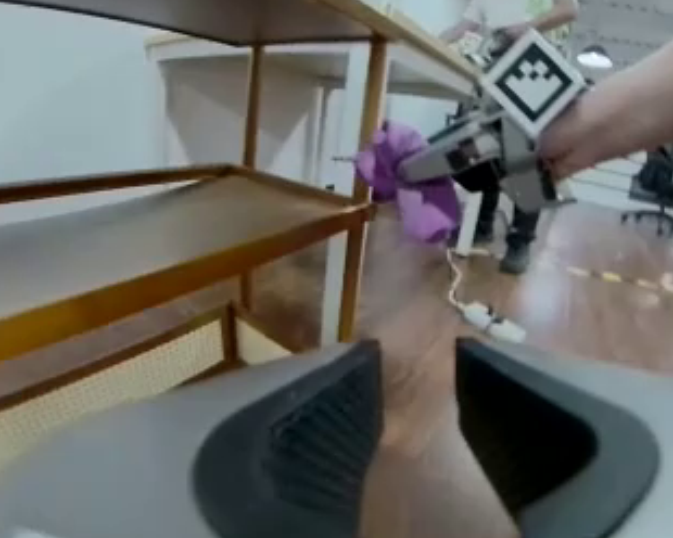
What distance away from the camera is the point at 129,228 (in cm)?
29.0

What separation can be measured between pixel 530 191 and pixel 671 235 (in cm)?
282.9

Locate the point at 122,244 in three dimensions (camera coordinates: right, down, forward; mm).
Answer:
(-178, -13, 258)

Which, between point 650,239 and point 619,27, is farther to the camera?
point 619,27

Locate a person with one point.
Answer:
[515, 3]

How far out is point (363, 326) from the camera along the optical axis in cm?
91.7

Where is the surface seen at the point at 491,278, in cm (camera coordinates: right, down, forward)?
(58.6, 5.6, 118.2)

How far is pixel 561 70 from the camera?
184mm

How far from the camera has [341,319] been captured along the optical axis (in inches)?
18.69

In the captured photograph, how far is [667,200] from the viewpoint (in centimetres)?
189.4

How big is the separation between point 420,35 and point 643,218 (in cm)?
316.2

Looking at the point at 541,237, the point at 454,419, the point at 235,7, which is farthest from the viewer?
the point at 541,237

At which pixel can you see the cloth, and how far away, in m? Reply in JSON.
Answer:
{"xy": [428, 211], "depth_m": 0.311}

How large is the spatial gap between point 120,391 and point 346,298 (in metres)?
0.39

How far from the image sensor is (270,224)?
1.044 ft

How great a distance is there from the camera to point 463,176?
0.998 feet

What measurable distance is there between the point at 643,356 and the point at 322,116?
161.1 cm

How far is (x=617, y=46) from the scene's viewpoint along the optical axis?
314.6cm

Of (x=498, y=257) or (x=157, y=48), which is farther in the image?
(x=498, y=257)
